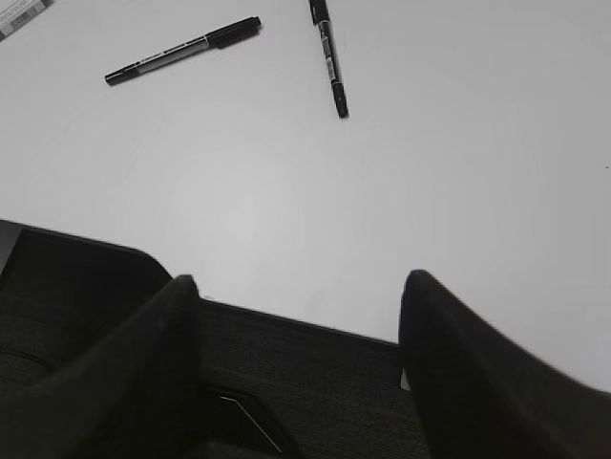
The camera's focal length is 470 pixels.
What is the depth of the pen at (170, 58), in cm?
39.2
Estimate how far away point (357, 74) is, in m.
0.38
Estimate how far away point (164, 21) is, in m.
0.41
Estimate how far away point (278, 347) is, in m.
1.00
